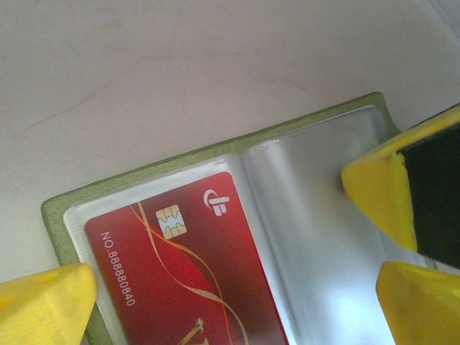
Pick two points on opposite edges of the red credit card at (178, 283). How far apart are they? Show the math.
True size ≈ 5.4 cm
Opposite edges: (115, 306), (258, 256)
Size in pixels = √((258 - 115)² + (306 - 256)²) = 151 px
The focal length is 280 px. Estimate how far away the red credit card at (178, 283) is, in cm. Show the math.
Depth = focal length · true size / size in pixels = 280 · 5.4 / 151 = 10.0 cm
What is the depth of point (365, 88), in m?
0.145
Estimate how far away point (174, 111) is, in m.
0.119
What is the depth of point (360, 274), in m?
0.133
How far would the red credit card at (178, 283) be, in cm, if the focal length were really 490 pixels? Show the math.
Depth = focal length · true size / size in pixels = 490 · 5.4 / 151 = 17.5 cm
